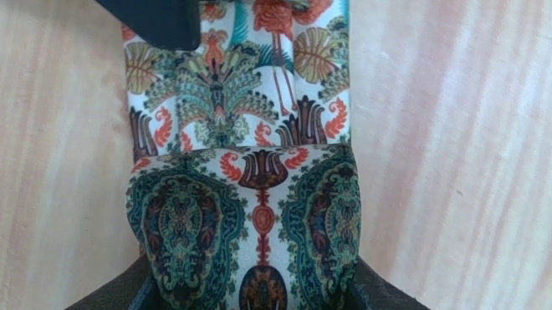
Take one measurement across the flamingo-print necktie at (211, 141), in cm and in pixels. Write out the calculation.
Real size ~ 6.0 cm
Edges: (133, 143), (350, 139)
Size in pixels = sqrt((350 - 133)**2 + (143 - 139)**2) = 217 px
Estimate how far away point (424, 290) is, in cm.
15.2
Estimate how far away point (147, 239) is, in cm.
11.6
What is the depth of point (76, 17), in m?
0.158
